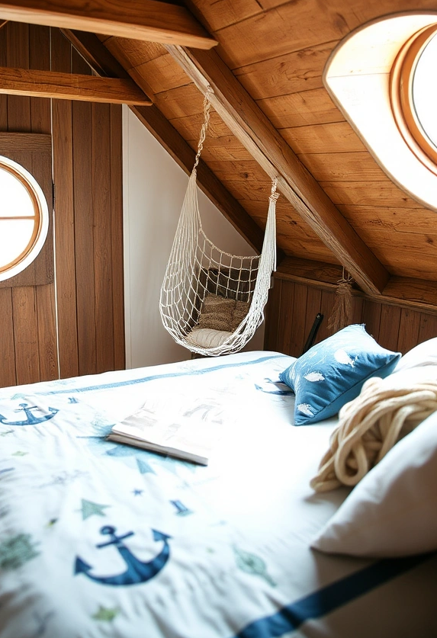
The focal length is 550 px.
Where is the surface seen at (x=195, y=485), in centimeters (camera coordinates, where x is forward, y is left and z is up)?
(144, 6, -42)

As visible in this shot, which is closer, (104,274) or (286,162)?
(286,162)

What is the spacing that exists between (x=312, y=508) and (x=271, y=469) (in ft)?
0.64

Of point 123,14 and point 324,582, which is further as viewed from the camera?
point 123,14

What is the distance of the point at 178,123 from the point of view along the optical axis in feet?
10.2

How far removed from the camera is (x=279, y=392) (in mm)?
2051

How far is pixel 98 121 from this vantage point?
3110mm

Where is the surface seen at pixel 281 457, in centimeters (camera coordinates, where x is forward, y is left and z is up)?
(158, -17, -38)

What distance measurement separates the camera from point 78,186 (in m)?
3.14

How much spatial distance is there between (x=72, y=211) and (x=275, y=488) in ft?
7.39

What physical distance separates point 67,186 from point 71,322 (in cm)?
80

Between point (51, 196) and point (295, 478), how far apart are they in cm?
225

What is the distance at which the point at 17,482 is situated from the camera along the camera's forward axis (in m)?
1.39

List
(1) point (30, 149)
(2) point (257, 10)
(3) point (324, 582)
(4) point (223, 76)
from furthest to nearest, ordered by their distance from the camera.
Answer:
(1) point (30, 149) → (4) point (223, 76) → (2) point (257, 10) → (3) point (324, 582)

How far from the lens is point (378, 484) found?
118cm

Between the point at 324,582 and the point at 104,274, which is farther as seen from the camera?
the point at 104,274

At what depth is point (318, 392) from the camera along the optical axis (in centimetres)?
181

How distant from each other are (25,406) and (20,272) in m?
1.41

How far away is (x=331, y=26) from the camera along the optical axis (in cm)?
167

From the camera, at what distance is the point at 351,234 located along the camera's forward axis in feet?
8.84

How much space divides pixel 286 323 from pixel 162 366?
1.39m

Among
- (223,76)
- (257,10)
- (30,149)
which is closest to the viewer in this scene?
(257,10)

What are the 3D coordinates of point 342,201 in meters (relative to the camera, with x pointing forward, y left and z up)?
(2.57, -0.58, 0.55)
